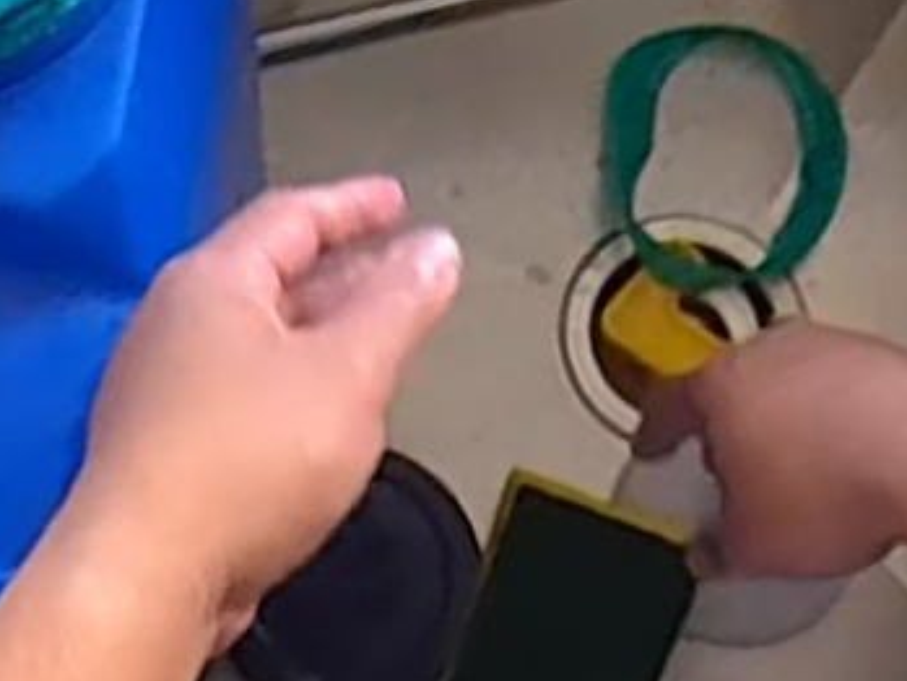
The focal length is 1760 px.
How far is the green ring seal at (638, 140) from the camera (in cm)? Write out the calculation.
Opposite edges: (707, 25), (707, 293)
Actual size ≈ 12.9 cm
Size in pixels = 293 - 25 = 268 px
Distance from the camera = focal length * actual size / size in pixels = 1760 * 12.9 / 268 = 84.7 cm
